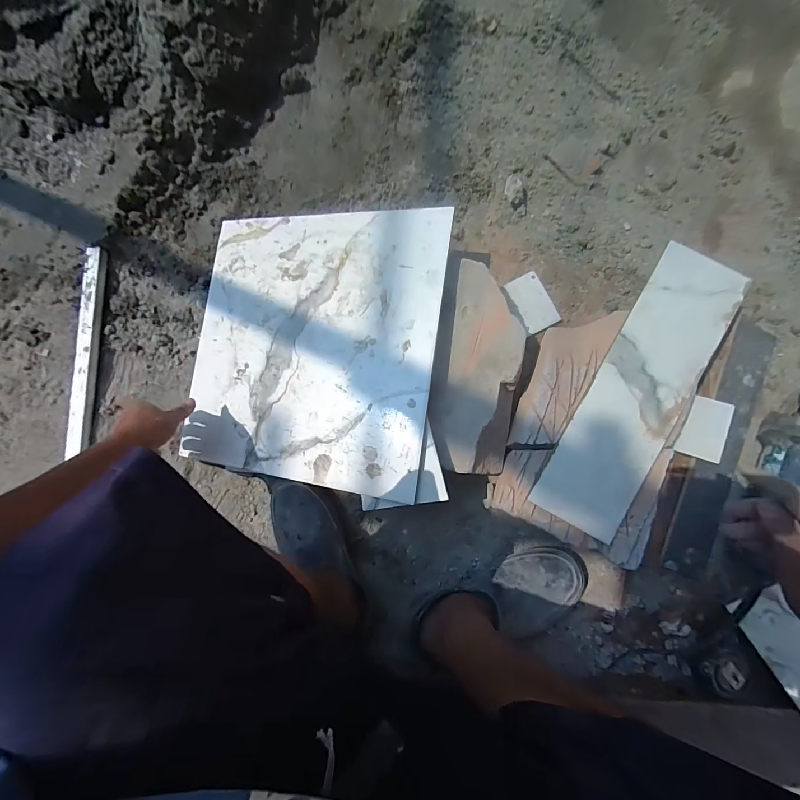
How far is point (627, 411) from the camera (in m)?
0.494
